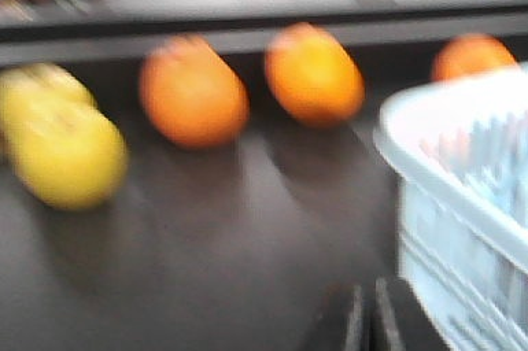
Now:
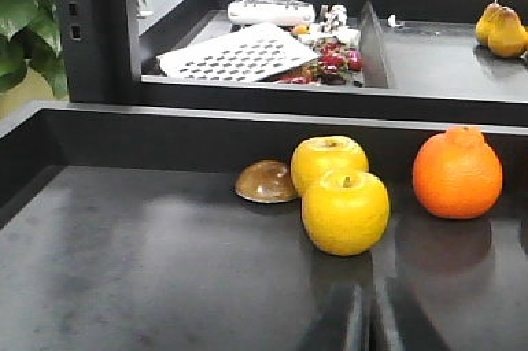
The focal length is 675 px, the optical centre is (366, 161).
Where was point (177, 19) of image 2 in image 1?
out of view
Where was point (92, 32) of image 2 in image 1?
out of view
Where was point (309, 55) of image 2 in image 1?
out of view
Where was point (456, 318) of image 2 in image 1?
[210, 249]
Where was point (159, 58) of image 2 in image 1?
out of view
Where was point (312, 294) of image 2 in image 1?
[43, 257]
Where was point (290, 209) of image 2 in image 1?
[5, 165]
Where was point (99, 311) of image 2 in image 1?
out of view
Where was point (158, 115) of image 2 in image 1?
out of view
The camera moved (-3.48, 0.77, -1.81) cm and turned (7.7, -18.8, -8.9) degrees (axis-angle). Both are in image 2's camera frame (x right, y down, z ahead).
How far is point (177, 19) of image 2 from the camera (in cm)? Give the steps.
In image 1: out of view, so can't triangulate
Depth ≈ 126.9 cm
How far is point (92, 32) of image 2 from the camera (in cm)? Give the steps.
In image 1: out of view, so can't triangulate
Depth ≈ 78.0 cm
